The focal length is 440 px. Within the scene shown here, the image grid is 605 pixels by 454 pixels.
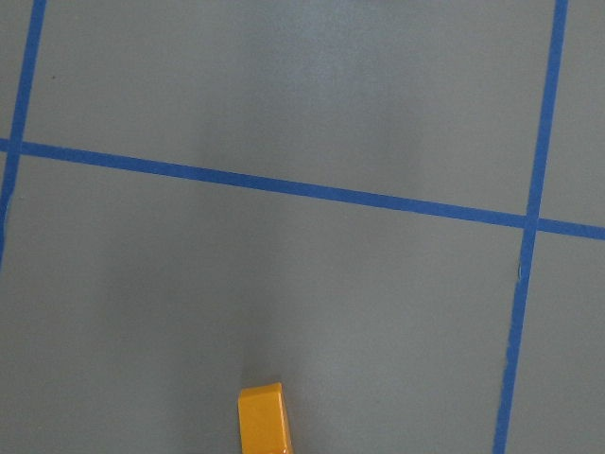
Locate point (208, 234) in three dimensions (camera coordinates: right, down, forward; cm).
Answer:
(-7.3, 0.6, 33.3)

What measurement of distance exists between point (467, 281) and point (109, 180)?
28.5 centimetres

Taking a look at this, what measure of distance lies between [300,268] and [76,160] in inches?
7.45

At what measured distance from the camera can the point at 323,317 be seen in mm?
334

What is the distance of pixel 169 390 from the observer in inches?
13.02

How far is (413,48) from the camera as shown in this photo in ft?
1.111

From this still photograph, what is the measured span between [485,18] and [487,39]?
0.054ft

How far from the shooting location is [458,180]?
0.337 metres

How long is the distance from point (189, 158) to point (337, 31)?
0.150 meters

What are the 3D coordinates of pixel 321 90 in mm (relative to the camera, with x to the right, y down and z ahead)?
(14, -104, 337)

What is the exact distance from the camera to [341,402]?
1.093 ft

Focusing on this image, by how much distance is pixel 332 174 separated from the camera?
13.23 inches

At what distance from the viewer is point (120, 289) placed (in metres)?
0.331

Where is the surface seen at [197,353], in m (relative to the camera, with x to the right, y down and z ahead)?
(-0.081, 0.097, 0.332)

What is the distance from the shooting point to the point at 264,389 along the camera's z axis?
32.4 cm

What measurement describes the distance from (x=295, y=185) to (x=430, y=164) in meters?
0.106

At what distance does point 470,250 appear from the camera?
0.337m

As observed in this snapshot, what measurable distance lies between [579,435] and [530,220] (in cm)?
17.0
